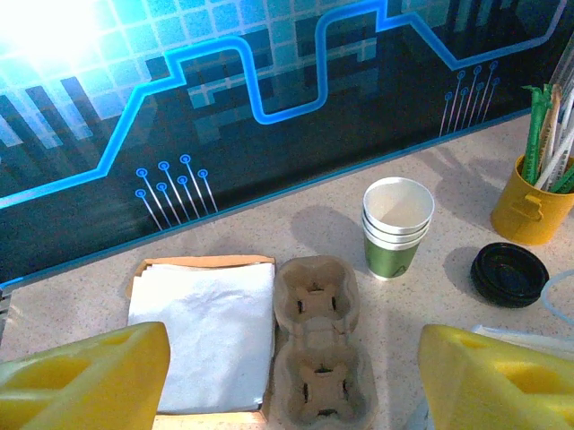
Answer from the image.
1. Should the jaws be shifted right to match up with the brown two-cup carrier at x=318, y=339?
a. Yes
b. No
a. Yes
2. Robot, how far forward along the gripper's axis is the brown two-cup carrier at x=318, y=339 from your fingertips?
a. 0.342 metres
b. 0.096 metres
c. 0.224 metres
d. 0.147 metres
c. 0.224 metres
